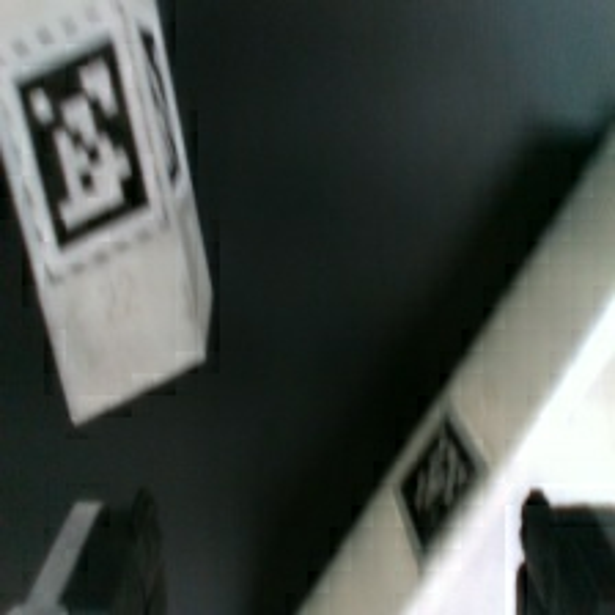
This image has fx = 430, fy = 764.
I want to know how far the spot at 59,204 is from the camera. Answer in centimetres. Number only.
9.0
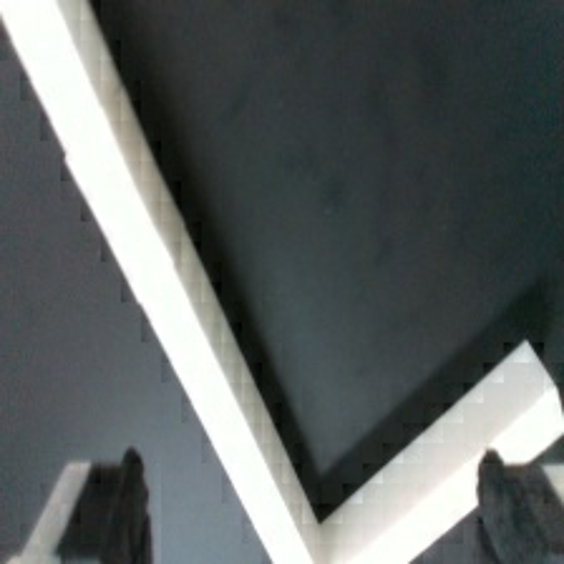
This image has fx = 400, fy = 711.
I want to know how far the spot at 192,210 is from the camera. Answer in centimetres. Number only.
21.7
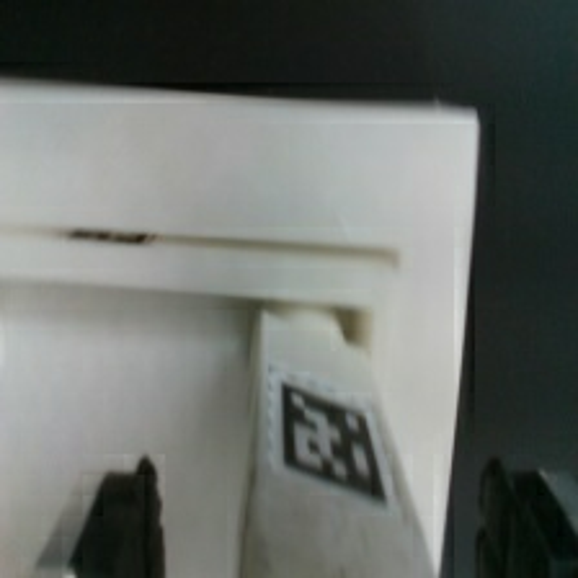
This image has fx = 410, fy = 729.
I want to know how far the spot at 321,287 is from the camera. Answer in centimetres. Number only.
11.2
